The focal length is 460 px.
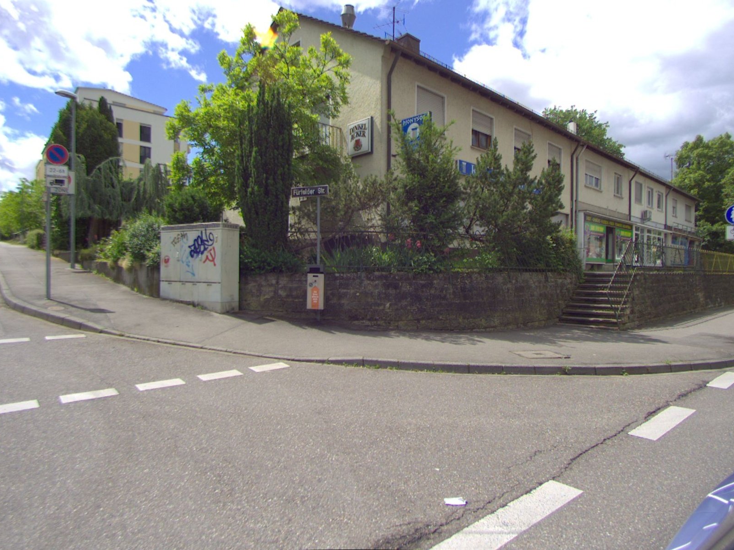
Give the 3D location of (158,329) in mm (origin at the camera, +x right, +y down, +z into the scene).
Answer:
(-3620, 904, 7832)

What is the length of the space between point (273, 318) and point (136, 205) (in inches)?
559

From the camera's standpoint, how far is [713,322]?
13331 millimetres

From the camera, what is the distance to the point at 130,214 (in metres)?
19.5

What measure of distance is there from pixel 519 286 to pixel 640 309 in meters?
3.97

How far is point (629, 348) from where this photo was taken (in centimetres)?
838

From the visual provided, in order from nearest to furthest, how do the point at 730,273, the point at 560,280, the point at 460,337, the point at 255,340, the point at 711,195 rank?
the point at 255,340, the point at 460,337, the point at 560,280, the point at 730,273, the point at 711,195

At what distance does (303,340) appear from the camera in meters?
7.63

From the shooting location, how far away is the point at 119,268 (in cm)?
1273

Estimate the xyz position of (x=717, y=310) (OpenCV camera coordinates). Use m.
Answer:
(12.79, 1.26, 16.94)

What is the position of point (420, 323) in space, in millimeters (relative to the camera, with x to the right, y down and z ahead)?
(1119, 991, 9630)

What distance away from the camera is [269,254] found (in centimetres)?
988

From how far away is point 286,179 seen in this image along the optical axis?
984 cm

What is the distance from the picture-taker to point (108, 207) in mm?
19272

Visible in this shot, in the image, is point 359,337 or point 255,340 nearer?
point 255,340

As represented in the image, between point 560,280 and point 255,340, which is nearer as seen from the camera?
point 255,340

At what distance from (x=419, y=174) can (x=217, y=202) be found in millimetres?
5213

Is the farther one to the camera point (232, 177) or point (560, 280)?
point (560, 280)

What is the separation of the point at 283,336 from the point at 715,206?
50599 millimetres

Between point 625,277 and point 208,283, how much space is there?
11280 mm

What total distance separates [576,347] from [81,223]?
22.2 m

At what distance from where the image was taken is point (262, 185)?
970 cm

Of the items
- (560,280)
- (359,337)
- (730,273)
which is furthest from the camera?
(730,273)
